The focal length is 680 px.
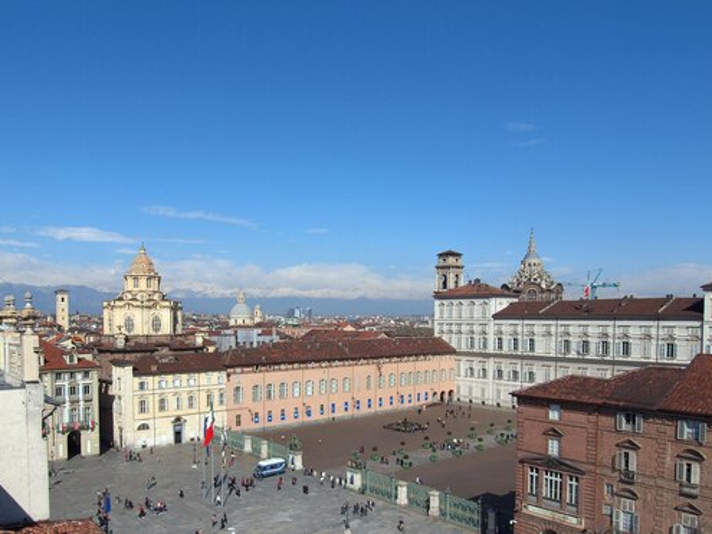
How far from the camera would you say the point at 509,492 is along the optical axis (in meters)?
43.9

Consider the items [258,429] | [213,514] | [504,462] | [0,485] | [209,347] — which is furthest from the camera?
[209,347]

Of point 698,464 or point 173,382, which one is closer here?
point 698,464

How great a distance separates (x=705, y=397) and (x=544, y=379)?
50.5m

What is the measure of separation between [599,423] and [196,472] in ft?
97.4

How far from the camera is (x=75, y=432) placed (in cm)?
5399

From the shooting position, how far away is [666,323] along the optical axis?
67.4m

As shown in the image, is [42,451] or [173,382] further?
[173,382]

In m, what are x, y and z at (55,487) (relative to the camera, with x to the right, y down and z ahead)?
(-20.01, 14.65, 44.25)

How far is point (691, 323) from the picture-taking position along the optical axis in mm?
65492

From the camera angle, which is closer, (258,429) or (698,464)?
(698,464)

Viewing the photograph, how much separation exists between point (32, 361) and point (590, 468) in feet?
82.3

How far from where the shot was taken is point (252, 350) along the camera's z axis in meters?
67.6

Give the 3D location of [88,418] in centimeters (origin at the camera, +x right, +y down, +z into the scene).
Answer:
(-2168, 1225, 5397)

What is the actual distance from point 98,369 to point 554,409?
125 ft

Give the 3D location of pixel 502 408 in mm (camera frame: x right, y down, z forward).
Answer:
(17318, 16690, 80643)

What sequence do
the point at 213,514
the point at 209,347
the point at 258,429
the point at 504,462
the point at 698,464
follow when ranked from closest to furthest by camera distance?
the point at 698,464
the point at 213,514
the point at 504,462
the point at 258,429
the point at 209,347

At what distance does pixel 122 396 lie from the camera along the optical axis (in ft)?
183

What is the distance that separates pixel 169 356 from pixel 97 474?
556 inches

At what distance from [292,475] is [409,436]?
18.0 metres

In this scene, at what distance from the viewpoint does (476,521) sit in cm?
3677

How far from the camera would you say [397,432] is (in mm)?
65382

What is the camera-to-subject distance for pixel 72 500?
41.0m
